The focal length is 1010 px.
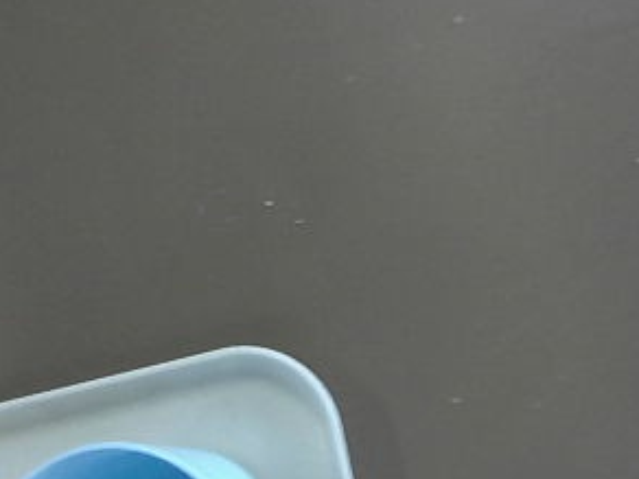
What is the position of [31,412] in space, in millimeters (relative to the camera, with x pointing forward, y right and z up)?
(367, -101, -61)

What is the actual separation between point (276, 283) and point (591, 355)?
113mm

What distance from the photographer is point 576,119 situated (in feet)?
1.159

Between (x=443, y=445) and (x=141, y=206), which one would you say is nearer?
(x=443, y=445)

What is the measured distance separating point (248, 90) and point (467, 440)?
14.8cm

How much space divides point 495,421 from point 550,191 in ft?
0.270

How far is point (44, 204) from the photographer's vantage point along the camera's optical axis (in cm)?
37.9

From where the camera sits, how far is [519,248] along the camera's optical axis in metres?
0.351

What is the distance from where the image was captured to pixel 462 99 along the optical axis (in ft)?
1.182

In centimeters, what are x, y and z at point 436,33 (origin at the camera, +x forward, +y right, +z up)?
(36.4, 4.3, 7.5)

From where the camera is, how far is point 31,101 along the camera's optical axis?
1.261ft

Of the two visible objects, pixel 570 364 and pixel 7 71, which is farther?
pixel 7 71

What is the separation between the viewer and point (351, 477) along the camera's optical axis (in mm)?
344

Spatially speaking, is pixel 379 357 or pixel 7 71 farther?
pixel 7 71

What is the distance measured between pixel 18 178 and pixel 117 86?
5.0 cm

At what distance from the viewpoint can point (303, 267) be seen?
14.27 inches

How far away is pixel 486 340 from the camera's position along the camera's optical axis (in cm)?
35.0

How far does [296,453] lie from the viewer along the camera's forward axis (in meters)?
0.352

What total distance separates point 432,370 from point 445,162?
7.4 cm

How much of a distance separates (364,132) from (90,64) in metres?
0.106

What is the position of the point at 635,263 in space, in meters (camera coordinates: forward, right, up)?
(0.345, 0.110, -0.008)
